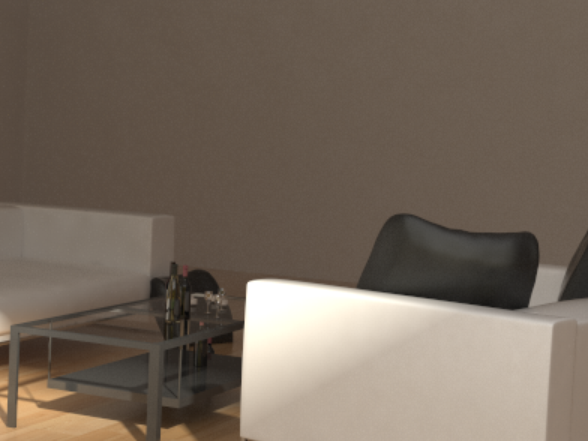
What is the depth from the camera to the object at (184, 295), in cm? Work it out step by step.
Opposite edges: (184, 264), (186, 319)
Actual size across the line of sight ≈ 24.2 cm
Apparent size = √((186 − 184)² + (319 − 264)²) = 55 px
Focal length ≈ 1330 px
Distance = focal length × actual size ÷ apparent size = 1330 × 24.2 ÷ 55 = 585.2 cm
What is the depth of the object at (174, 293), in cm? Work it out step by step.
Opposite edges: (176, 263), (173, 324)
Actual size across the line of sight ≈ 26.9 cm
Apparent size = √((176 − 173)² + (324 − 263)²) = 61 px
Distance = focal length × actual size ÷ apparent size = 1330 × 26.9 ÷ 61 = 586.5 cm
